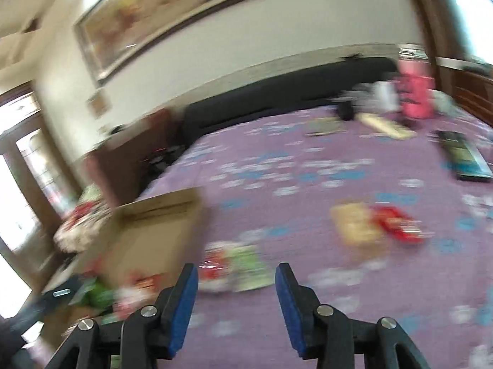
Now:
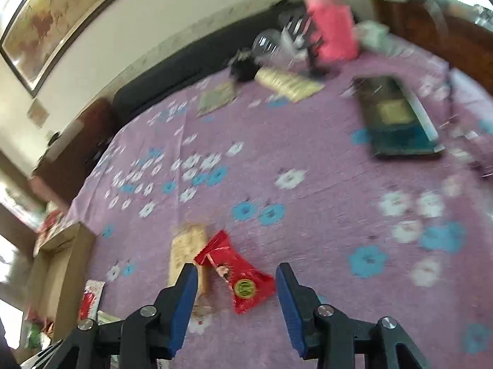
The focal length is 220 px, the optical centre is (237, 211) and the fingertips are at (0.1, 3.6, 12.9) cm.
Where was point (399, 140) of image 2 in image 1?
[468, 168]
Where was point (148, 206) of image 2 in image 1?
[290, 188]
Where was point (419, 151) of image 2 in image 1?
[481, 175]
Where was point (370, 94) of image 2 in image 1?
[448, 142]
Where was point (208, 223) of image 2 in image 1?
[364, 201]
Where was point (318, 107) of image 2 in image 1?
[415, 146]
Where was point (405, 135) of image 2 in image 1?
[470, 166]
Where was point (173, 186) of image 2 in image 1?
[316, 177]
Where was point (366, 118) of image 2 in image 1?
[448, 156]
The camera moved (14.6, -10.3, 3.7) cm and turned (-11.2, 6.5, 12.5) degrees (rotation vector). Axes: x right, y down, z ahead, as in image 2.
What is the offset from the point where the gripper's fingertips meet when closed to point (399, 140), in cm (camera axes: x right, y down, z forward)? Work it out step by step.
Match in image 1: (468, 168)
Lens distortion: too large to triangulate
Estimated depth ≈ 15.3 cm
Right of the camera ≈ 15.0 cm
Down from the camera ≈ -6.6 cm
Offset = (right, down, depth) - fingertips = (15.0, -6.6, 15.3) - (0.1, 3.6, 12.9) = (14.9, -10.2, 2.4) cm
If I closed now, would that point be between the fingertips? no
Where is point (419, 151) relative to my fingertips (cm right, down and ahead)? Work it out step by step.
Match in image 1: (481, 175)
Lens distortion: too large to triangulate
Estimated depth ≈ 13.8 cm
Right of the camera ≈ 16.2 cm
Down from the camera ≈ -5.3 cm
Offset = (right, down, depth) - fingertips = (16.2, -5.3, 13.8) - (0.1, 3.6, 12.9) = (16.1, -8.9, 0.9) cm
If I closed now, would that point be between the fingertips? no
